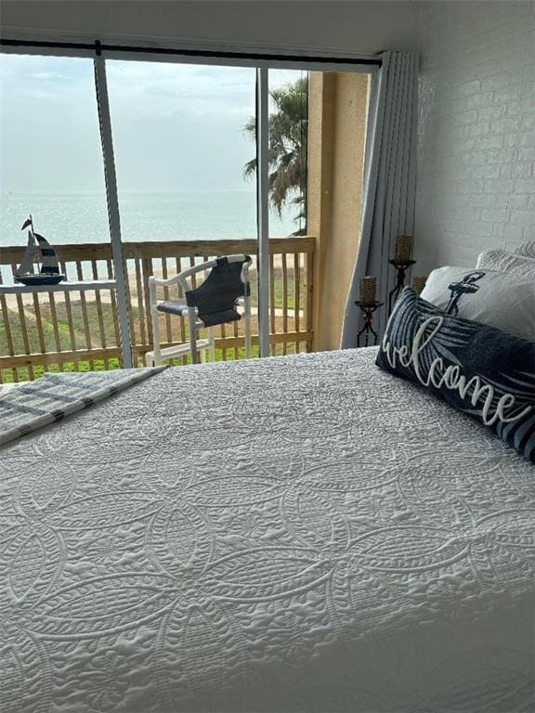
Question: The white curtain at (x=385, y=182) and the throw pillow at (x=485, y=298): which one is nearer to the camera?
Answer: The throw pillow.

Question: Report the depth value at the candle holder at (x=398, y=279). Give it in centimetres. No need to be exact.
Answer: Maybe 360 centimetres.

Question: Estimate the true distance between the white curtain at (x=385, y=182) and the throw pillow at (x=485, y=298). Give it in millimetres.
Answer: Around 1529 millimetres.

